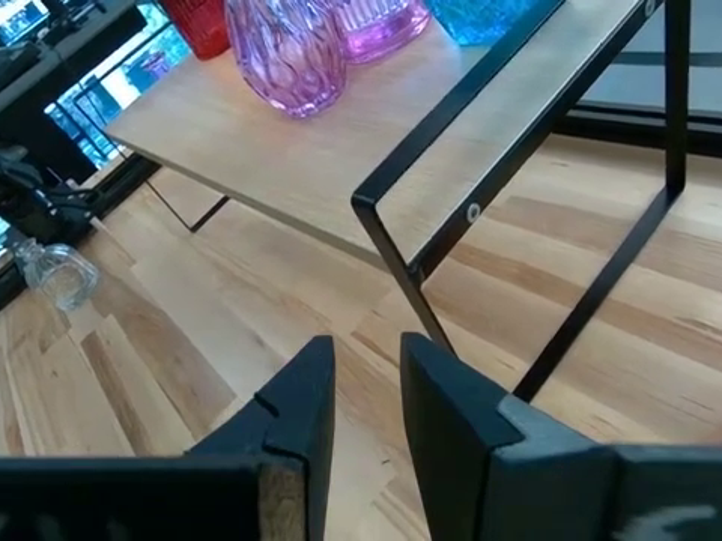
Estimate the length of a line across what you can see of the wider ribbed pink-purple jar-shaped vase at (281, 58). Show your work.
Physical span ~ 5.7 cm
Opposite edges: (236, 58), (343, 58)
Apparent span = 343 - 236 = 107 px
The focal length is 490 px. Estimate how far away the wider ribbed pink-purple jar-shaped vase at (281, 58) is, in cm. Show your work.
Distance from the camera = focal length * physical span / apparent span = 490 * 5.7 / 107 = 26.1 cm
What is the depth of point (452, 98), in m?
0.162
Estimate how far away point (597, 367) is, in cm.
26.3
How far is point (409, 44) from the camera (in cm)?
27.8
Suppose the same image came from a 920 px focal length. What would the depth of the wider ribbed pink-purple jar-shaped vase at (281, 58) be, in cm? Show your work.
Distance from the camera = focal length * physical span / apparent span = 920 * 5.7 / 107 = 49.0 cm
